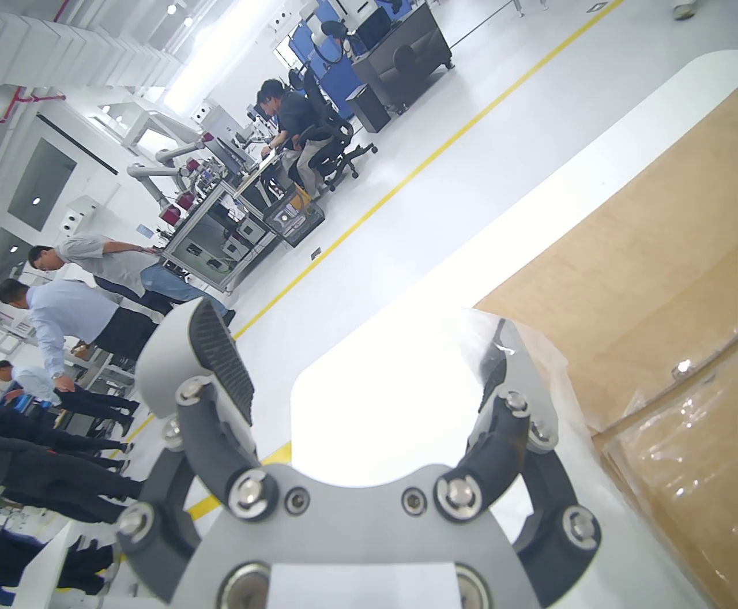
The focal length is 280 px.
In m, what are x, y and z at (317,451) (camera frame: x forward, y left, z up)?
(0.468, 0.070, -0.247)

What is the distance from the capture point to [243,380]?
0.365ft

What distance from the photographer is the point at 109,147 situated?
4108 millimetres

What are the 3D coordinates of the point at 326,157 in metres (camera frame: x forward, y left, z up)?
(3.115, 0.361, 1.729)

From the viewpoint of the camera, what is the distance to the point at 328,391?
530 mm

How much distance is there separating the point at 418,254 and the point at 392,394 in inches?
53.18

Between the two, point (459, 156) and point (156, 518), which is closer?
point (156, 518)

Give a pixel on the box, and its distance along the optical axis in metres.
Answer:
[634, 260], 0.162 metres

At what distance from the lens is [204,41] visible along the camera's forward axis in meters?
4.843

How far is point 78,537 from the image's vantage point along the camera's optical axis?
2.413m

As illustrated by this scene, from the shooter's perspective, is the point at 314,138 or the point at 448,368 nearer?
the point at 448,368

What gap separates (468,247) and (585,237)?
1.002ft

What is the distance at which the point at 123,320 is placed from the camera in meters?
2.093

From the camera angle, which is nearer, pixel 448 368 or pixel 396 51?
pixel 448 368

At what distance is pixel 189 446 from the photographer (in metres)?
0.070

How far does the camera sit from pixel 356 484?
38.8 centimetres

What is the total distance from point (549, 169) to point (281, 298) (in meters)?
2.198

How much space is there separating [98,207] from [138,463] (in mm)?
4319
